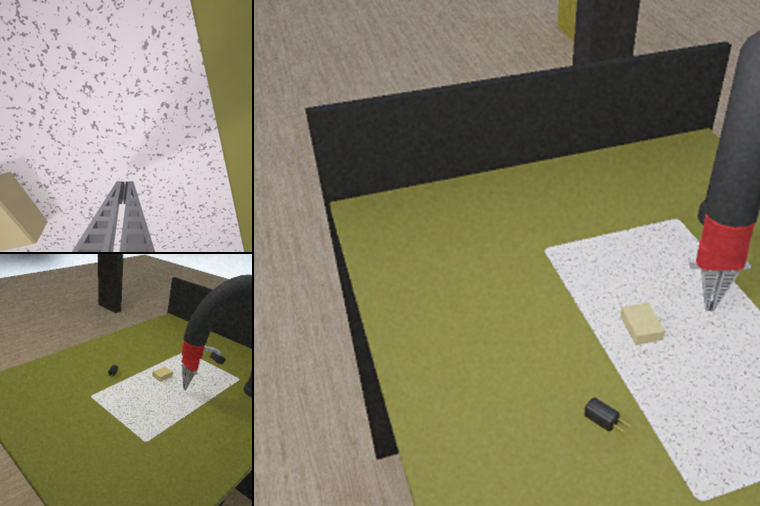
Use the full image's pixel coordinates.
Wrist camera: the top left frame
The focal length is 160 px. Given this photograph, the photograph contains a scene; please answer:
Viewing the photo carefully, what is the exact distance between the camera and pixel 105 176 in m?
0.15

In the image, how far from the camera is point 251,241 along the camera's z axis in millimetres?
185

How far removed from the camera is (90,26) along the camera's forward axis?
0.11 m

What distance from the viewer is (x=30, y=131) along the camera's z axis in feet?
0.46

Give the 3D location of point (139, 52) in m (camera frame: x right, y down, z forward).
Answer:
(0.009, -0.050, 0.111)

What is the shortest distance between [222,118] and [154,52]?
7.5 cm

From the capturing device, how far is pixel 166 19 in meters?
0.10

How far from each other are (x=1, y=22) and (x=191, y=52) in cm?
12.2

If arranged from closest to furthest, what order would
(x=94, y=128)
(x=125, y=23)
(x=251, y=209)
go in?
(x=125, y=23), (x=94, y=128), (x=251, y=209)

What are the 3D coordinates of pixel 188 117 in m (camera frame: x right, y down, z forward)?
(0.049, -0.007, 0.127)

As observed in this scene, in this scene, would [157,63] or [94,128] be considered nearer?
[157,63]

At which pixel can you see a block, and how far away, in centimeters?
(4, 214), 14.3 centimeters

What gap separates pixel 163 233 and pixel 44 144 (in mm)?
157

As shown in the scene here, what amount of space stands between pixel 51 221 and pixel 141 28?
0.651 feet

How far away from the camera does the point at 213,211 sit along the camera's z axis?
0.542 ft

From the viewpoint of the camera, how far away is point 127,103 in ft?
0.41

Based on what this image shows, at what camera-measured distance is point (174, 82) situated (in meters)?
0.12

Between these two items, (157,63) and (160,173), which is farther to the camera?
(160,173)
